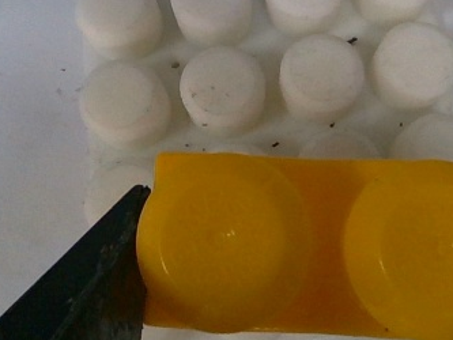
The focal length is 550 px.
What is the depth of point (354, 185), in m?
0.09
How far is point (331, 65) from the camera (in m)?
0.17
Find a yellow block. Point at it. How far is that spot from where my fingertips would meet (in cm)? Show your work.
Where the fingertips would meet: pixel (317, 207), depth ≈ 10.2 cm
Yellow block: pixel (389, 249), depth ≈ 7.8 cm
Ahead = object depth − fingertip depth = 7.8 − 10.2 = -2.4 cm
Right of the fingertips ≈ 0.8 cm
Down from the fingertips ≈ 0.2 cm
Total distance = √(ahead² + right² + down²) = √((-2.4)² + 0.8² + 0.2²) = 2.5 cm
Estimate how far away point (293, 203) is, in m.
0.08
